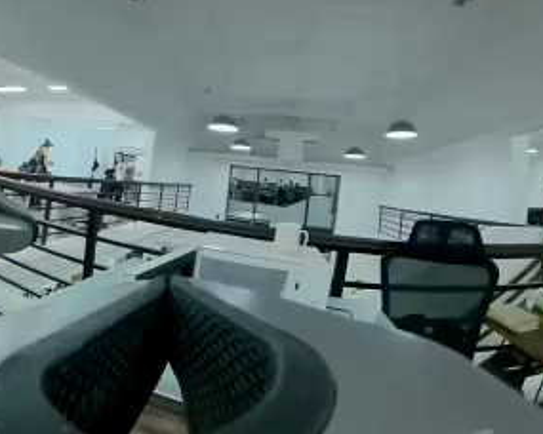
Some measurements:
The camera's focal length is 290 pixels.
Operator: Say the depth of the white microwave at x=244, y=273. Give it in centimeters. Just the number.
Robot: 96.5
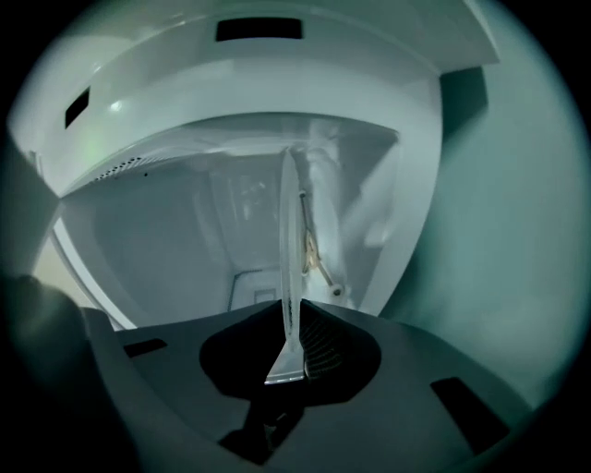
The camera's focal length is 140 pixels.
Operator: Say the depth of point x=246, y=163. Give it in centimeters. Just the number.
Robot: 22.7
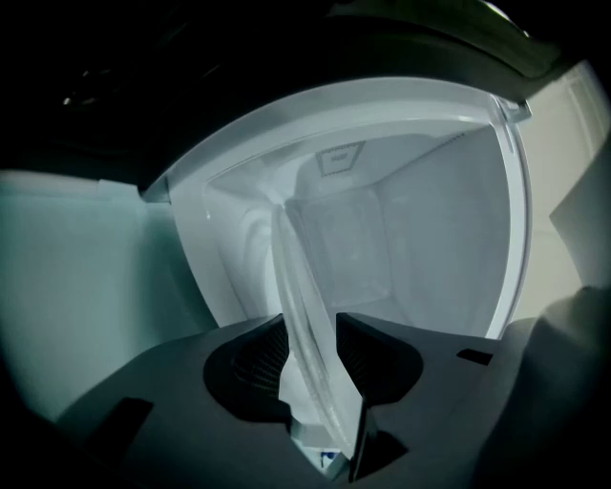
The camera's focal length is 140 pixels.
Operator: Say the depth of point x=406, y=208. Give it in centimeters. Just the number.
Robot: 19.5
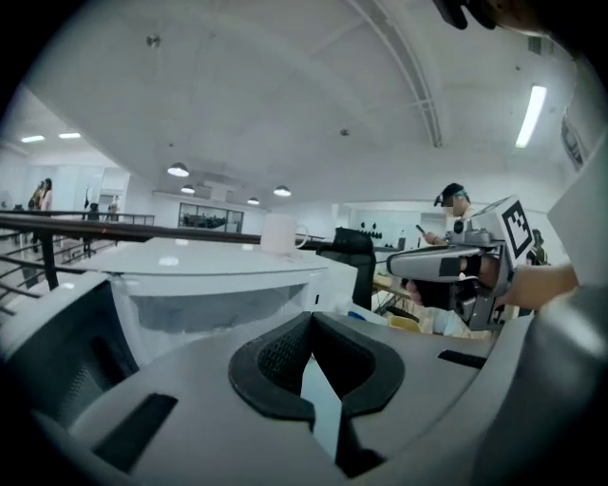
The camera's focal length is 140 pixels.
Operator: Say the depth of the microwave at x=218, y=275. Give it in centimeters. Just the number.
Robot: 16.2
